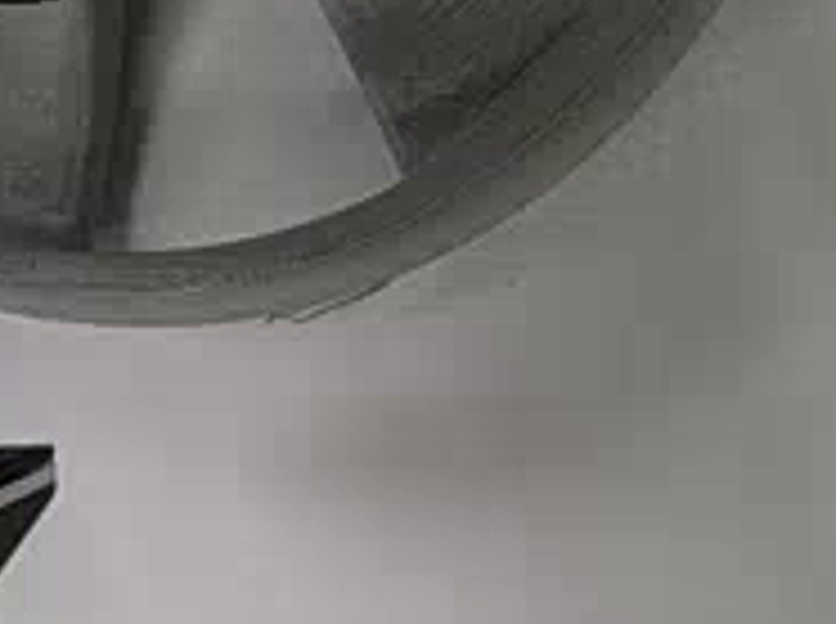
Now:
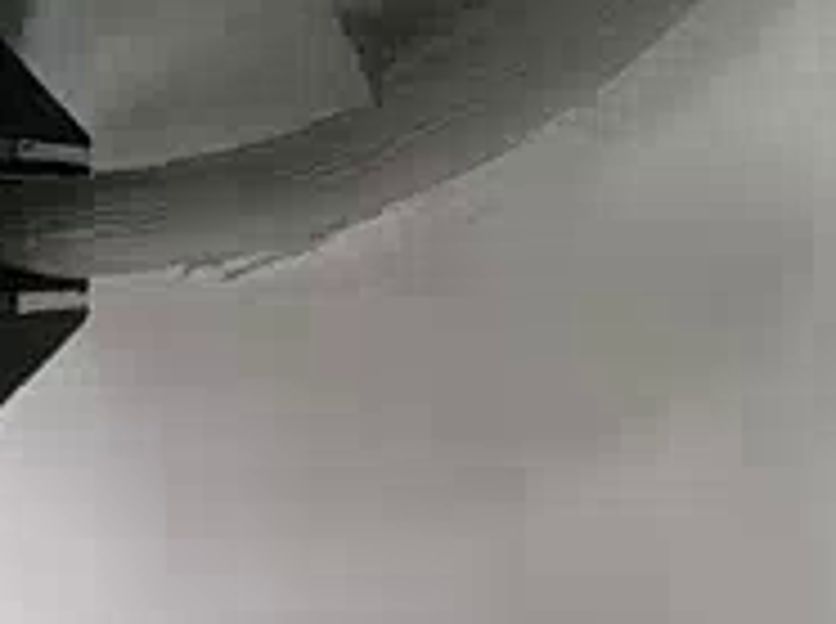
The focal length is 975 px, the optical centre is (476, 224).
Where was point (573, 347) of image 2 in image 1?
[592, 358]
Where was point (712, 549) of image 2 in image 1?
[727, 513]
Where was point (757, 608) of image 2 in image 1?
[771, 558]
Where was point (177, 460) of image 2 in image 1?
[293, 481]
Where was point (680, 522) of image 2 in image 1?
[698, 492]
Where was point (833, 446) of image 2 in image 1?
[816, 417]
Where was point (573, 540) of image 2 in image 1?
[611, 516]
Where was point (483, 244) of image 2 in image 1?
[511, 284]
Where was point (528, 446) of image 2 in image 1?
[566, 442]
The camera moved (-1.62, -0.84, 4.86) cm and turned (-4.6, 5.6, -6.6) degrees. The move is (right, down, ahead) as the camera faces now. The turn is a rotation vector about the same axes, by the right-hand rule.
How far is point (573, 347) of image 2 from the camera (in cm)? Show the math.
Match in image 1: (592, 358)
Lens distortion: small
Corrected for the turn = (592, 358) rotated by (4.6, -5.6, 6.6) degrees = (484, 285)
Disparity in x = 484 - 573 = -89 px
Pixels from centre = 484 - 476 = 8 px
Depth = (focal length · move right - pixels from centre · move ahead) / disparity = (975 · (-1.62) - 8 · 4.86) / (-89) = (-1579.5 - 38.88) / (-89) = -1618.38 / (-89) = 18.2 cm
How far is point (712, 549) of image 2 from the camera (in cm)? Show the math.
Match in image 1: (727, 513)
Lens distortion: small
Corrected for the turn = (727, 513) rotated by (4.6, -5.6, 6.6) degrees = (595, 446)
Disparity in x = 595 - 712 = -117 px
Pixels from centre = 595 - 476 = 119 px
Depth = (focal length · move right - pixels from centre · move ahead) / disparity = (975 · (-1.62) - 119 · 4.86) / (-117) = (-1579.5 - 578.34) / (-117) = -2157.84 / (-117) = 18.4 cm
